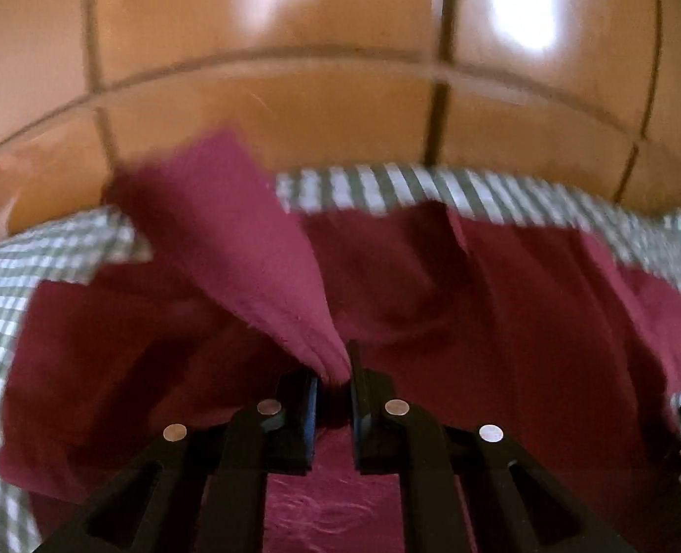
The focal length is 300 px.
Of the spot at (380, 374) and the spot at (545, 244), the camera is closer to the spot at (380, 374).
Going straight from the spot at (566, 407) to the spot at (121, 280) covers thirty-three centimetres.
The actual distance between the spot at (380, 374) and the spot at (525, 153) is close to thirty-nine centimetres.
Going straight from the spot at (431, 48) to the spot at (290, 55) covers fifteen centimetres.
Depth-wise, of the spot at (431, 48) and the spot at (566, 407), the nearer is the spot at (566, 407).
